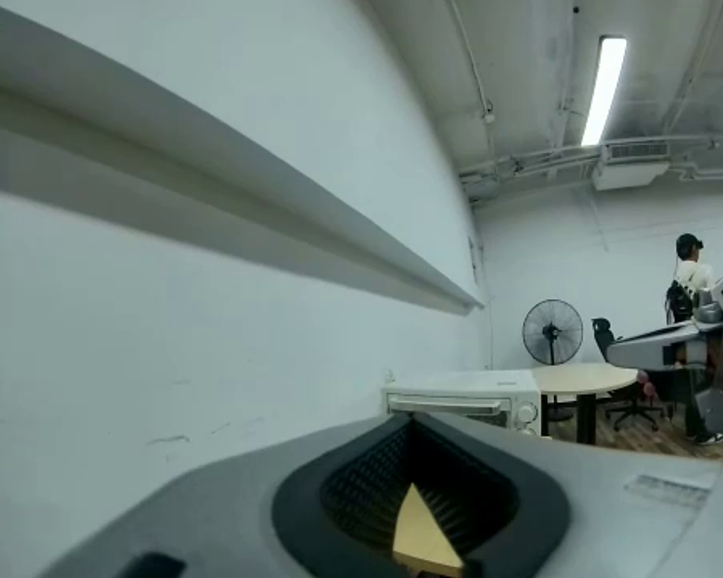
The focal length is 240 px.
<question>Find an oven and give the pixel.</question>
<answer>(466, 403)</answer>
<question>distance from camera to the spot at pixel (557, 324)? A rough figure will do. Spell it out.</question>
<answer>Two hundred thirty-four centimetres</answer>
